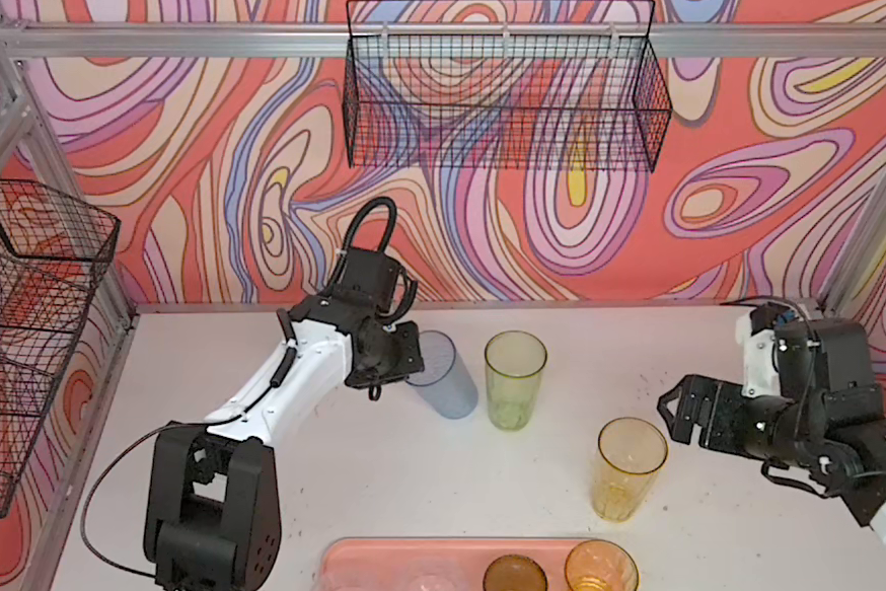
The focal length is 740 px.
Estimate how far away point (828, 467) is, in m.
0.545
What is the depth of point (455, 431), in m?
1.088
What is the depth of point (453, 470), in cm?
108.6
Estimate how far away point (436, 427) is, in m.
1.092
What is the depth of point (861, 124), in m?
1.026
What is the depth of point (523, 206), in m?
1.138
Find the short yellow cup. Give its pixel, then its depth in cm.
(600, 578), 91.7 cm
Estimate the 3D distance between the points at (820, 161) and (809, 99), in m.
0.106
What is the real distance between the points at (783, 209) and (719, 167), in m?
0.143
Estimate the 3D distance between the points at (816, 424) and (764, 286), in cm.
75.9
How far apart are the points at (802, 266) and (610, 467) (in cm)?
60.4
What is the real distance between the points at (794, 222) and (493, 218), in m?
0.471
